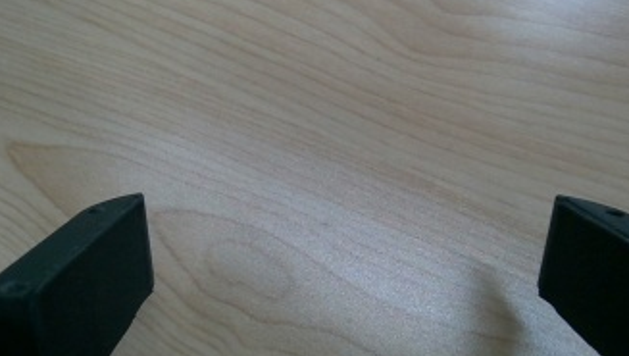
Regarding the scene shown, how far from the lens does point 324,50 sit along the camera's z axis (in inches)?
5.87

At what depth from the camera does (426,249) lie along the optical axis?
113 millimetres

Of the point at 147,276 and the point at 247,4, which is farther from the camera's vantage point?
the point at 247,4

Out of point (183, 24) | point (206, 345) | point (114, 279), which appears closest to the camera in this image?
point (114, 279)

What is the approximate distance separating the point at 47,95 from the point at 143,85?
0.108 feet

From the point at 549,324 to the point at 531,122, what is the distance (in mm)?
63

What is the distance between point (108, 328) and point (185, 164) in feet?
0.210

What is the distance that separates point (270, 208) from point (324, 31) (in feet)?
0.239

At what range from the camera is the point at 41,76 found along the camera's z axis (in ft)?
0.475

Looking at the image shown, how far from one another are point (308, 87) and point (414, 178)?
47 mm

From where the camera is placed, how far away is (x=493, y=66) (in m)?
0.145

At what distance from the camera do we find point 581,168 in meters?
0.125

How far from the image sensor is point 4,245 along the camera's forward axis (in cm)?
11.4

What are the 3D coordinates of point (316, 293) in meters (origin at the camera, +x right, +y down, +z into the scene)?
(0.000, 0.030, 0.107)

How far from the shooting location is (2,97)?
0.141m

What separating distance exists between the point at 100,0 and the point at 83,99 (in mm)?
50

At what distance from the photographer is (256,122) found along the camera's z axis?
134 mm

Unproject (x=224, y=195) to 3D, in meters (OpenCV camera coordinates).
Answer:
(-0.026, 0.005, 0.121)

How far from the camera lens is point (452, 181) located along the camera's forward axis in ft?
0.404

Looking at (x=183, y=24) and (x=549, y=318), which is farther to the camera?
(x=183, y=24)

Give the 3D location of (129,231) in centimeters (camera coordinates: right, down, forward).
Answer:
(-3.5, 1.0, 7.8)

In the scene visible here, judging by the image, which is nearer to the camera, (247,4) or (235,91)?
(235,91)

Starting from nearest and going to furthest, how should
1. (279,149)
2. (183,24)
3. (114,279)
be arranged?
1. (114,279)
2. (279,149)
3. (183,24)
